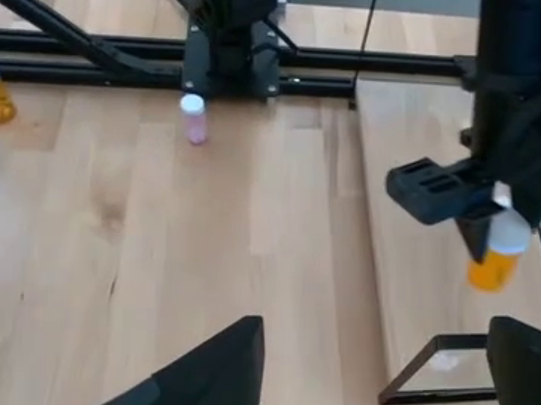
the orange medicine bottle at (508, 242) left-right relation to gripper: Right
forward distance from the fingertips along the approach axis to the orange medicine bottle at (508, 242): 26 centimetres
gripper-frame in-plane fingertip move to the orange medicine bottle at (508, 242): 13 centimetres to the right / 6 centimetres down
